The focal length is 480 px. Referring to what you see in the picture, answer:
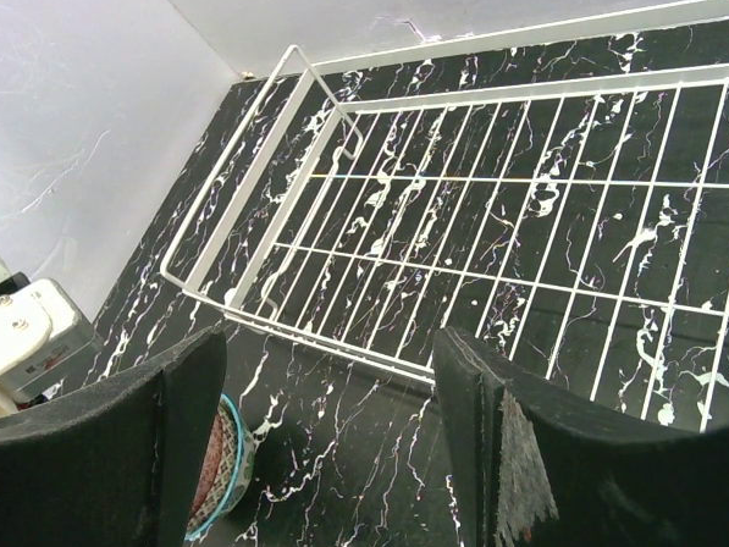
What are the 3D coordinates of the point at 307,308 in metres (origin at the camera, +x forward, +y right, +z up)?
(0.482, -0.058, -0.035)

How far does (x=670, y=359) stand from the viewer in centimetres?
30.5

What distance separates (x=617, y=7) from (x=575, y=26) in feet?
0.120

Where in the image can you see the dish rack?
[282, 327]

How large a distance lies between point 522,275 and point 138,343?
47.0 cm

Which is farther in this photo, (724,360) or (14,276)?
(724,360)

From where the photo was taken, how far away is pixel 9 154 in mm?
595

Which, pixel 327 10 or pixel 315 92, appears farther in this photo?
pixel 315 92

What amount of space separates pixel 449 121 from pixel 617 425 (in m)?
0.471

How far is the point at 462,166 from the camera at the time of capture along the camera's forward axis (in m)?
0.467

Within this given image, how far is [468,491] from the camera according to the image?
11.5 cm

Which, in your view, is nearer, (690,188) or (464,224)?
(690,188)

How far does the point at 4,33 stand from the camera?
0.572 meters

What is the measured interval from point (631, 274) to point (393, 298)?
189 millimetres

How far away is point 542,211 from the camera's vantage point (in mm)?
401

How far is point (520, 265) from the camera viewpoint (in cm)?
38.8

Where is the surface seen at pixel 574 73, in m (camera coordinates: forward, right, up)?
(0.454, 0.197, 0.187)

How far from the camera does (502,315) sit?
1.234ft
